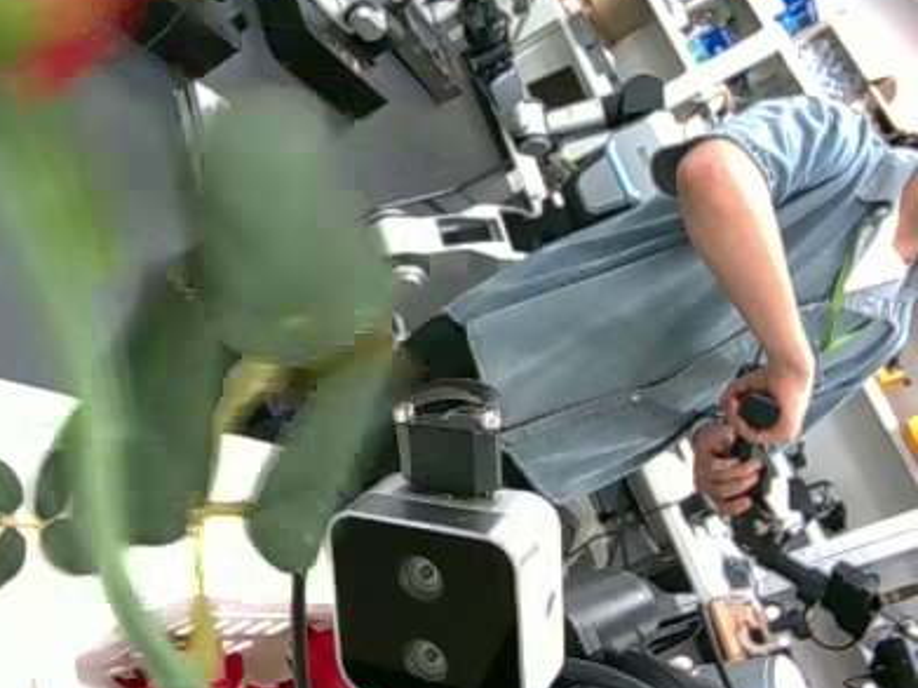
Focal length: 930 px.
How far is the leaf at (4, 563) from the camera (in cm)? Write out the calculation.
Real size ≈ 3.5 cm
Edges: (4, 529), (4, 583)
Size in pixels = 583 − 529 = 54 px
Distance = focal length × real size ÷ size in pixels = 930 × 3.5 ÷ 54 = 60.3 cm
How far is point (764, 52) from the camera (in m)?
5.44
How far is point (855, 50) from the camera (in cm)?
519.9
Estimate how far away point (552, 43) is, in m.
5.96
